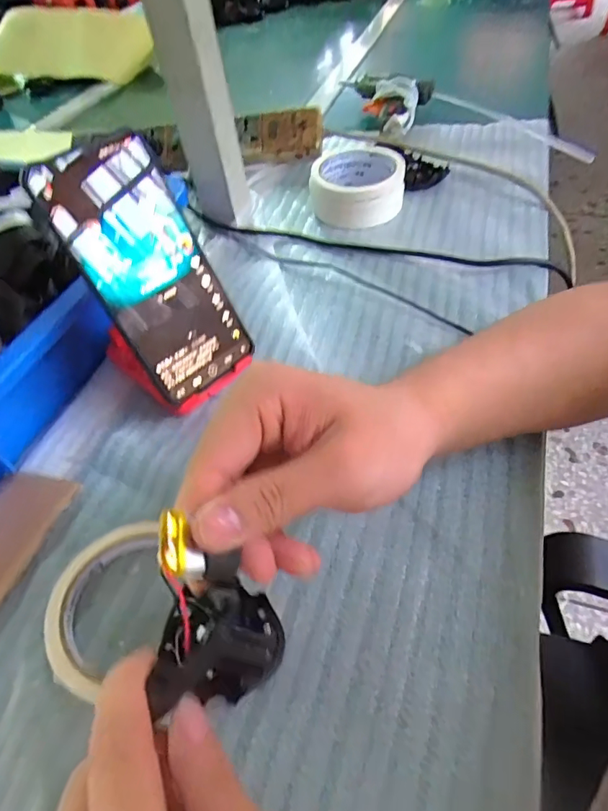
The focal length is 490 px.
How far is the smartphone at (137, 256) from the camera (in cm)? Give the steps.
Edge pixels: (72, 147), (205, 398)
Real span parallel to the image plane ≈ 18.4 cm
Span in pixels = √((205 − 72)² + (398 − 147)²) = 284 px
Depth = focal length × real span / span in pixels = 490 × 18.4 / 284 = 31.7 cm
